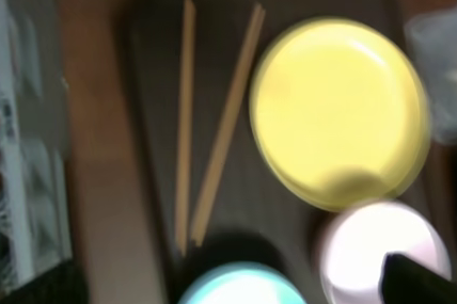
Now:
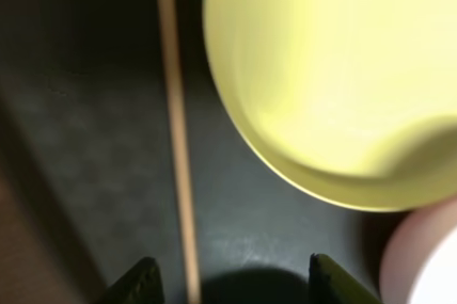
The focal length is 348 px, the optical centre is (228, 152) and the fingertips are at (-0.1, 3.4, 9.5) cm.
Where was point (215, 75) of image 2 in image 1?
[253, 126]
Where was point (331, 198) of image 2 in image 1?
[297, 193]
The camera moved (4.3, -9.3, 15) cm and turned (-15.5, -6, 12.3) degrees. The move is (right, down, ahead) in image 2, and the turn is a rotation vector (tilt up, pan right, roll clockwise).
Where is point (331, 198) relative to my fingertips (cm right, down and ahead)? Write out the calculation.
Match in image 1: (297, 193)
Lens distortion: small
With the camera's turn undone = (297, 193) rotated by (15.5, 6, -12.3) degrees = (334, 78)
Shift in y = 78 − 198 = -120 px
Pixels from centre = 78 − 152 = -74 px
Depth = (focal length × move down − pixels from centre × move ahead) / shift = (348 × (-9.3) − (-74) × 15) / (-120) = (-3236.4 − (-1110)) / (-120) = -2126.4 / (-120) = 17.7 cm
Right of the camera = (x − centre x) × depth / focal length = (331 − 228) × 17.7 / 348 = 5.2 cm
Down from the camera = (y − centre y) × depth / focal length = (198 − 152) × 17.7 / 348 = 2.3 cm
Offset = (right, down, depth) − fingertips = (5.2, 2.3, 17.7) − (-0.1, 3.4, 9.5) = (5.3, -1.1, 8.2) cm
Is that point where the fingertips would close? no
